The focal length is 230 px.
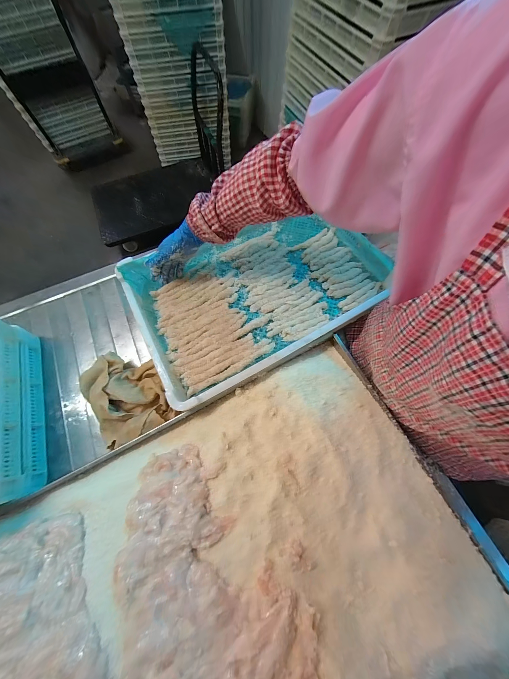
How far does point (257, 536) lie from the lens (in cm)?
36.9

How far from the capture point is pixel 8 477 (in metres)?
0.443

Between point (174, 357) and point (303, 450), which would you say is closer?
point (303, 450)

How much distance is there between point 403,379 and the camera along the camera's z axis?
0.338 metres

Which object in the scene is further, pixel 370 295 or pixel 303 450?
pixel 370 295

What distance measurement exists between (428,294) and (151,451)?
517mm

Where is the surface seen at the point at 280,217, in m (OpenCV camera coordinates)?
(0.047, -0.220, 0.399)

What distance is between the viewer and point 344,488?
39.4 centimetres

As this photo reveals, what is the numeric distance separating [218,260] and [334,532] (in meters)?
0.617

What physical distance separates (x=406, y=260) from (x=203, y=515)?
0.470 metres

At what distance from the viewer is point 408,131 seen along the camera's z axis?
0.582 ft

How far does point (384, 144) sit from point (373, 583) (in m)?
0.587

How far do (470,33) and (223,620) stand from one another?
0.636 m

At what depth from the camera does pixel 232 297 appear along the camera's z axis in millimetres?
564

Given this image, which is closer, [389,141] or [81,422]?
[389,141]

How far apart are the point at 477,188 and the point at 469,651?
593 millimetres

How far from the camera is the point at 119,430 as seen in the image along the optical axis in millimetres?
497

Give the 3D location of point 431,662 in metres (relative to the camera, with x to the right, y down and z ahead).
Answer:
(0.248, 0.450, 0.338)

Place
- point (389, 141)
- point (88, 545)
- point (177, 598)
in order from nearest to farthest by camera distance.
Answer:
1. point (389, 141)
2. point (177, 598)
3. point (88, 545)

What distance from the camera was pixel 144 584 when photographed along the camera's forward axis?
1.121ft

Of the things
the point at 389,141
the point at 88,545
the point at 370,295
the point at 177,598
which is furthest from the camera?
the point at 370,295

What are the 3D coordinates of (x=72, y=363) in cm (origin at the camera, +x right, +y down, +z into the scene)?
(-48.0, 6.1, 60.7)

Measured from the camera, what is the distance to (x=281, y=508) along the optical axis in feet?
1.244
